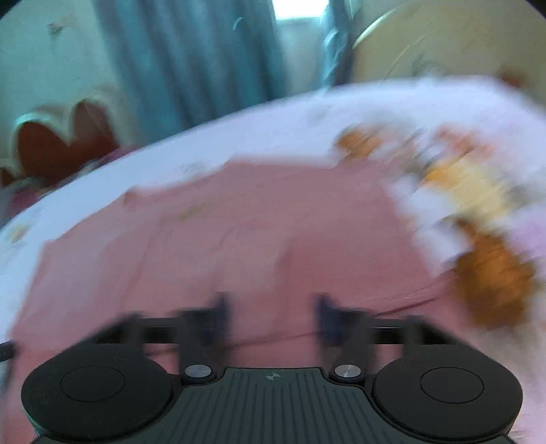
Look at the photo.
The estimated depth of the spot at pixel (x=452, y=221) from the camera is 18.5 cm.
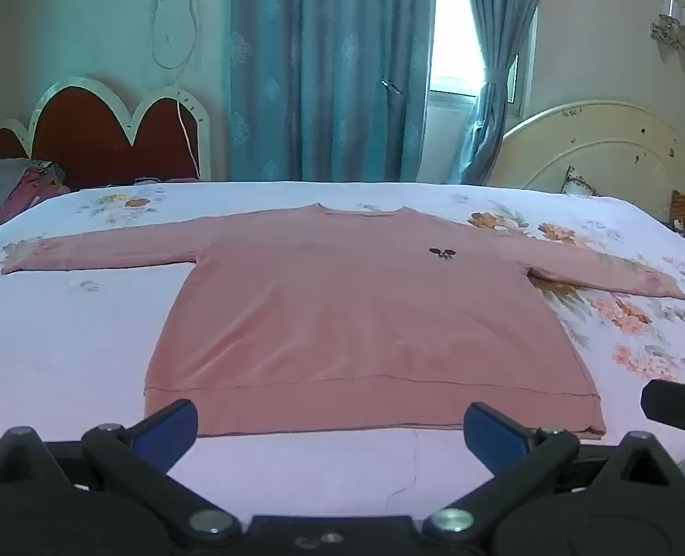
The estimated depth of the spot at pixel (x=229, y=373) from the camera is 35.4 cm.
